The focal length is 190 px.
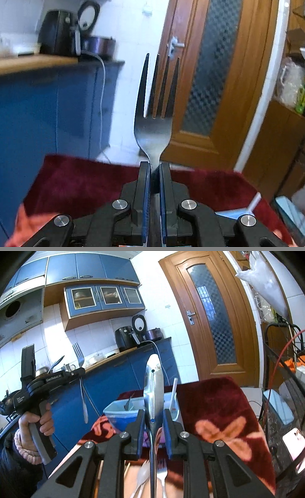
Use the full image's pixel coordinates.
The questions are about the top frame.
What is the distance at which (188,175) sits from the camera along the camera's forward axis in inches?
19.96

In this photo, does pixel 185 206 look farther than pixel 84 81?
No

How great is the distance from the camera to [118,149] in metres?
1.724

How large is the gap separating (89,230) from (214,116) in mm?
1493

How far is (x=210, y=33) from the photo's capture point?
4.106 ft

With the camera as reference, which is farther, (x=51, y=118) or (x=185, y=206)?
(x=51, y=118)

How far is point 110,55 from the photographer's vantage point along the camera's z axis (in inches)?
53.05

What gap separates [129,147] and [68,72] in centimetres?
101.3

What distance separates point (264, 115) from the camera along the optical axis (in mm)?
1252

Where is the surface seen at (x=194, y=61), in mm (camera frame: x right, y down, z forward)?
(311, -466, 1338)

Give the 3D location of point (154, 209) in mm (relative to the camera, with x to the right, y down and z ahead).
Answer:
(1, 50, 102)

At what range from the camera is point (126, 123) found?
163.3 centimetres

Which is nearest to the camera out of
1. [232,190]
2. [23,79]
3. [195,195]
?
[195,195]

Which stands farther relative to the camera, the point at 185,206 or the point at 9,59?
the point at 9,59

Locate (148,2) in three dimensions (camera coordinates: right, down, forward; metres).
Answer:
(-0.031, -0.953, 1.267)

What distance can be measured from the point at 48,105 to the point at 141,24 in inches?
39.13

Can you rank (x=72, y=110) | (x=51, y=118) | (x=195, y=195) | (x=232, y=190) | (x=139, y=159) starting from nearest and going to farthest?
(x=195, y=195) → (x=232, y=190) → (x=51, y=118) → (x=72, y=110) → (x=139, y=159)

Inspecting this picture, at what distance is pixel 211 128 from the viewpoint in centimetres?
149.5

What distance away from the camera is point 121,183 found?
42.8cm

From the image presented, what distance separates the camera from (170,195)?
8.8cm

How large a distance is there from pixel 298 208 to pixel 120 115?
1.445m

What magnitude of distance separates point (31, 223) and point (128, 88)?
53.62 inches

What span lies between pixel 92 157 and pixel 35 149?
0.720 meters
